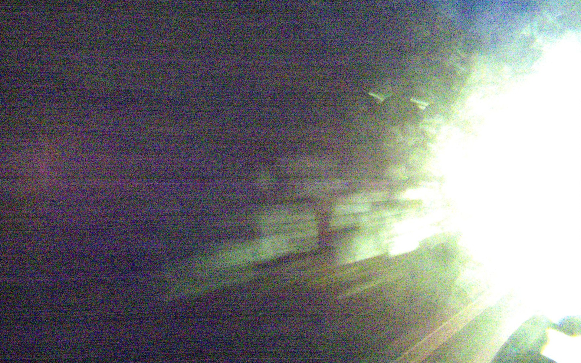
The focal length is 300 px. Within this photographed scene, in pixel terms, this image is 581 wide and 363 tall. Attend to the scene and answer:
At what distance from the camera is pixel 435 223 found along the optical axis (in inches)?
259

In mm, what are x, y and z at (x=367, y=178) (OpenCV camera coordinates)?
(1427, 10, 5310)

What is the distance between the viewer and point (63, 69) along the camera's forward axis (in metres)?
2.66

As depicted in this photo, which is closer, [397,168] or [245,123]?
[245,123]

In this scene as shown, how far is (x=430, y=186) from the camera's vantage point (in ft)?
22.0

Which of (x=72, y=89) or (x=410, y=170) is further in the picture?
(x=410, y=170)

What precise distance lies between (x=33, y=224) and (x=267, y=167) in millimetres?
2419

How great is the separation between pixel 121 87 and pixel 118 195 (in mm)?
1035

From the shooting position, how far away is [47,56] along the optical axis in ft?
8.63

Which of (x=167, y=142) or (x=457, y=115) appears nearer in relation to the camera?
(x=167, y=142)

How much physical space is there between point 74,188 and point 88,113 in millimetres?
649

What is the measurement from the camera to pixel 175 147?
10.2 ft

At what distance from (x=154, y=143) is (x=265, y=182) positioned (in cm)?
133

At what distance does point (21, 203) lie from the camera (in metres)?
2.66

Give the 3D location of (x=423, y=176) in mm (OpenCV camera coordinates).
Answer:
(2949, -34, 6456)

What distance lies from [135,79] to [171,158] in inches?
34.4

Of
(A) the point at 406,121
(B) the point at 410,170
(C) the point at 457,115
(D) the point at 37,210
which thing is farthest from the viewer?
(C) the point at 457,115

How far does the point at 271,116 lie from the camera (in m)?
4.03

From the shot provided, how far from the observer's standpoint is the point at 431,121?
24.9 feet

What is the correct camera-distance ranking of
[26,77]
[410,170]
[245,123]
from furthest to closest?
[410,170]
[245,123]
[26,77]

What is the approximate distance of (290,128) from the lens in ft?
13.9

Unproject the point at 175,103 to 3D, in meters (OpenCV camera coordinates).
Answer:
(-1.17, -0.75, 3.16)

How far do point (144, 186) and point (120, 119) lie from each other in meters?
0.65
